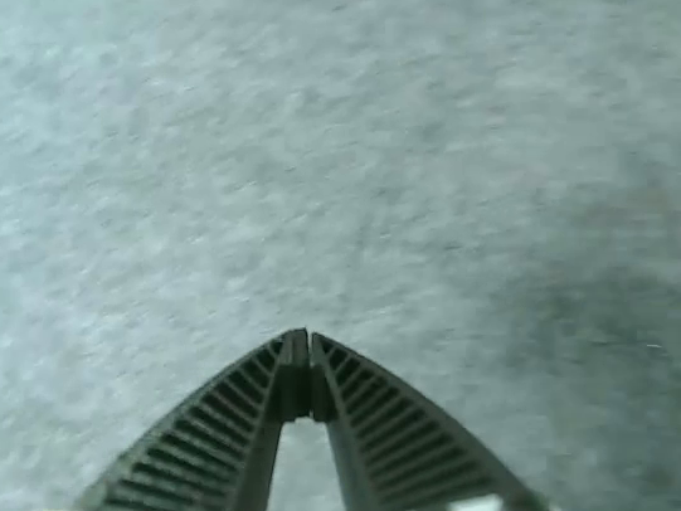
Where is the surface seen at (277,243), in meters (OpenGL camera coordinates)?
(-0.034, 0.006, -0.303)

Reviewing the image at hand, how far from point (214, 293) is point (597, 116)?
0.721ft

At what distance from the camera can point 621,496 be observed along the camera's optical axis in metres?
0.251

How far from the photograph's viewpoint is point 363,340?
11.15 inches

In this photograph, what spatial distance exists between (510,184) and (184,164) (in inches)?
7.08

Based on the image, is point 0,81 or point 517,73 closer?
point 517,73

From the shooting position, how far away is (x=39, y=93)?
0.350 meters

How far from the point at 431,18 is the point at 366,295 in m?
0.162

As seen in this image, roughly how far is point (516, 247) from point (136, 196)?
21.0 centimetres

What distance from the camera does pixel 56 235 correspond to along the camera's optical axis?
32.5 centimetres

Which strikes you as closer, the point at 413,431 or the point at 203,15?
the point at 413,431

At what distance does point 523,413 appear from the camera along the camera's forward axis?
0.264m

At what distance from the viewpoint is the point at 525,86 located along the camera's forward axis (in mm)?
303

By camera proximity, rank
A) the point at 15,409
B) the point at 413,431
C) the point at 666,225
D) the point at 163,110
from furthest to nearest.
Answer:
the point at 163,110, the point at 15,409, the point at 666,225, the point at 413,431

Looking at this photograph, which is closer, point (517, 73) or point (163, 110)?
point (517, 73)

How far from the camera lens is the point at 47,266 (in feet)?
1.054

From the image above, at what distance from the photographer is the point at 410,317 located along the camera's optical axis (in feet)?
0.927

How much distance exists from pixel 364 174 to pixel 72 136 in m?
0.178

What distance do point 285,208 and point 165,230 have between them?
0.068m

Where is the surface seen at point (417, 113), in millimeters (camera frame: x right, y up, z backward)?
(42, 77, -308)

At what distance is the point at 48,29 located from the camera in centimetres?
36.1

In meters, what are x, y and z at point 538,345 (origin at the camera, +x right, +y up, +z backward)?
(0.094, -0.043, -0.271)

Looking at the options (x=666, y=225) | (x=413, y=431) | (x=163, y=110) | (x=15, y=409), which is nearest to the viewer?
(x=413, y=431)
